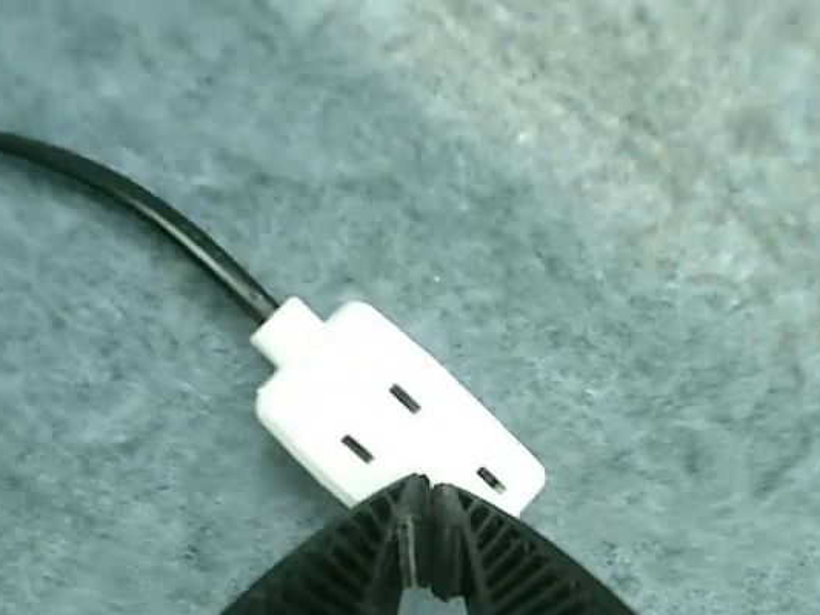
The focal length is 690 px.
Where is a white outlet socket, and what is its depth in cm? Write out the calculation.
Location: (379, 403)
Edge pixels: (324, 487), (442, 368)
Span in the image = sqrt((442 - 324)**2 + (487 - 368)**2) = 168 px
Actual span ~ 3.1 cm
Depth = focal length * actual span / span in the image = 690 * 3.1 / 168 = 12.7 cm
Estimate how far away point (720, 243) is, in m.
0.13
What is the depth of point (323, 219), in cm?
12.8
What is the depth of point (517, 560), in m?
0.10
